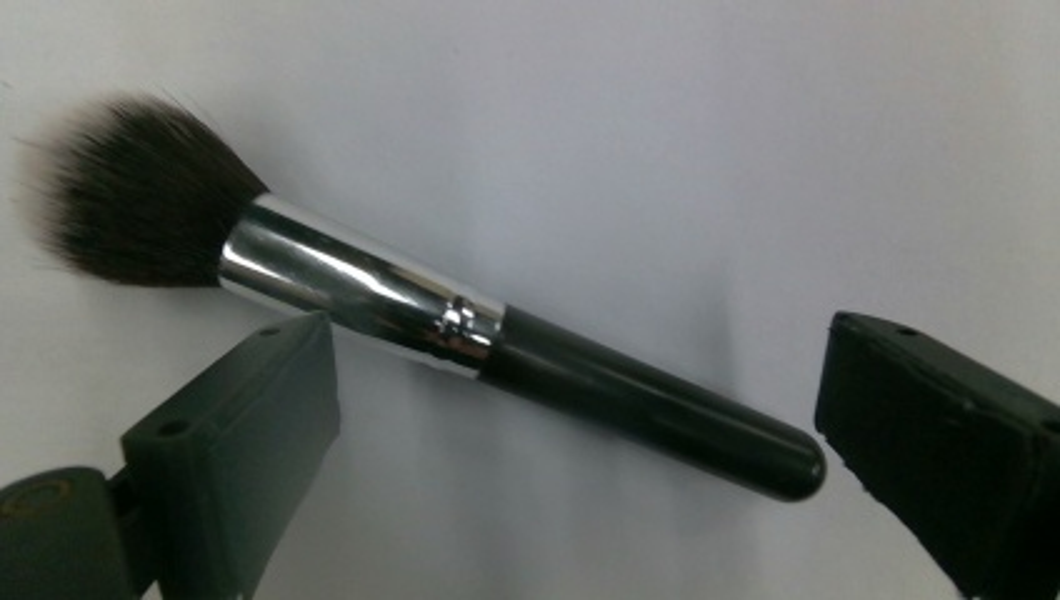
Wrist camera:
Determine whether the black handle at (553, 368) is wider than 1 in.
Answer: No
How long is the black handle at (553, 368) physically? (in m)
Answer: 0.077
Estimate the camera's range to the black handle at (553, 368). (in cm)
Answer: 10.9
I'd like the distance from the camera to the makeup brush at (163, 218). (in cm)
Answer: 9.3
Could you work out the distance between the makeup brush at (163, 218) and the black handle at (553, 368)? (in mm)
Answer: 75
